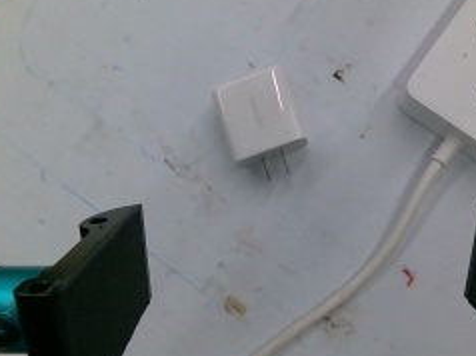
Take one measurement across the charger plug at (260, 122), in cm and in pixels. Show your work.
Real size ~ 4.9 cm
Edges: (244, 76), (272, 153)
Size in pixels = sqrt((272 - 244)**2 + (153 - 76)**2) = 82 px
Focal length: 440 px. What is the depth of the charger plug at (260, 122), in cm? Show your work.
Depth = focal length * real size / size in pixels = 440 * 4.9 / 82 = 26.3 cm
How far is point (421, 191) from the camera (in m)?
0.258
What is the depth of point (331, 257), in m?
0.275
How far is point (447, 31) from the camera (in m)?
0.242
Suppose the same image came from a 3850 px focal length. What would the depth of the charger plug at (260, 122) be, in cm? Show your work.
Depth = focal length * real size / size in pixels = 3850 * 4.9 / 82 = 230.1 cm
